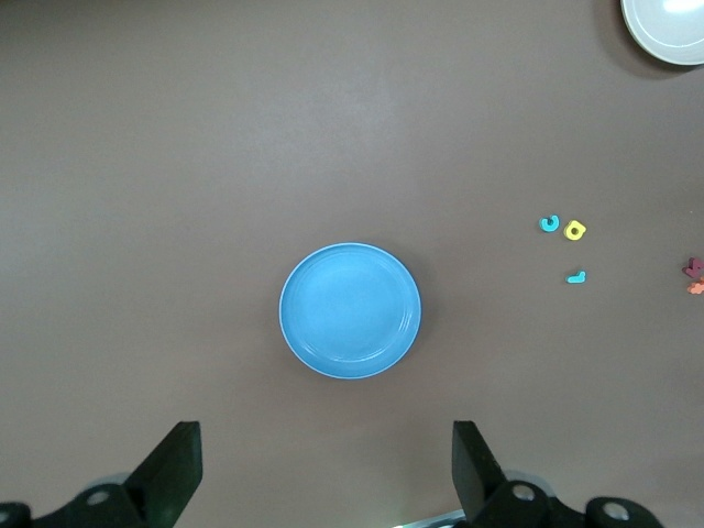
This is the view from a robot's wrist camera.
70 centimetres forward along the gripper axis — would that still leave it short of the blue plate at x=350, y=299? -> No.
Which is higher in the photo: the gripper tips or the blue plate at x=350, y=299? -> The blue plate at x=350, y=299.
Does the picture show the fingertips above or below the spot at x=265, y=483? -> Above.
